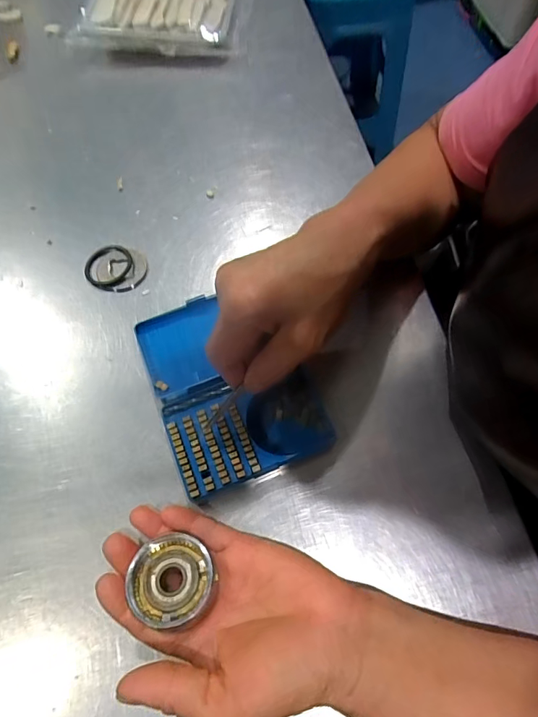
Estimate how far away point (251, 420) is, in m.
0.310
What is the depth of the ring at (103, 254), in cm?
37.8
